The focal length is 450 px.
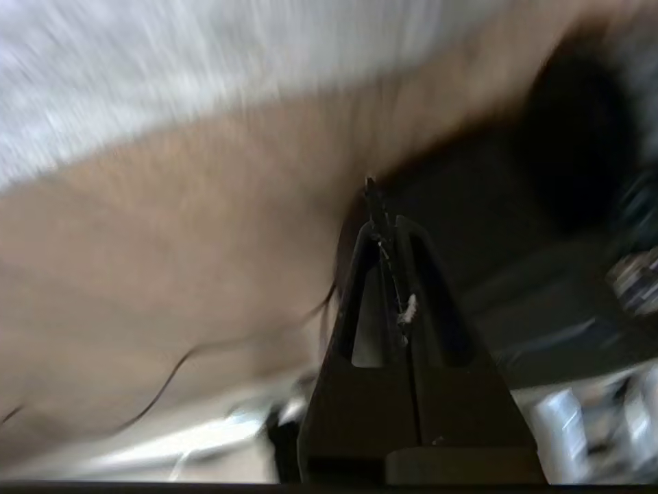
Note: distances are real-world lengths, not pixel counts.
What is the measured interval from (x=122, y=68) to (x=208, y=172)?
0.426 feet

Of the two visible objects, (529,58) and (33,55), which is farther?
(529,58)

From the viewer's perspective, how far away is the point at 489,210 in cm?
35.1

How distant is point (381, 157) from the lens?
45.1 centimetres

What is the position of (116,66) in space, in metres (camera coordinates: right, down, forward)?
(-0.129, -0.110, 0.280)

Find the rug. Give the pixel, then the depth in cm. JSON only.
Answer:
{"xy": [121, 68], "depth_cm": 28.2}

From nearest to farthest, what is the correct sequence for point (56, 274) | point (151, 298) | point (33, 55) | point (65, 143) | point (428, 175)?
point (33, 55) < point (65, 143) < point (428, 175) < point (56, 274) < point (151, 298)

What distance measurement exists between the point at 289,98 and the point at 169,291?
356 mm

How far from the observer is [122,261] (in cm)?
49.9

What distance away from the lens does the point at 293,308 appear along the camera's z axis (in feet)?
2.571

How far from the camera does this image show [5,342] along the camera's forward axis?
23.55 inches

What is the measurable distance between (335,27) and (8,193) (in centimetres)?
27.6

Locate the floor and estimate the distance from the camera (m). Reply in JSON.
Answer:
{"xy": [121, 226], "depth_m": 0.439}

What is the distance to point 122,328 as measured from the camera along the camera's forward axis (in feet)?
2.184

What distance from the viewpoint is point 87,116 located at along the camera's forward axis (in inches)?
12.10

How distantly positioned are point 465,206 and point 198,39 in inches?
9.09

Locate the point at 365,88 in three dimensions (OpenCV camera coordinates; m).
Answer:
(0.030, -0.127, 0.360)

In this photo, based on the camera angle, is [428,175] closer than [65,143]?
No

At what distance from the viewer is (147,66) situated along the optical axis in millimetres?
287
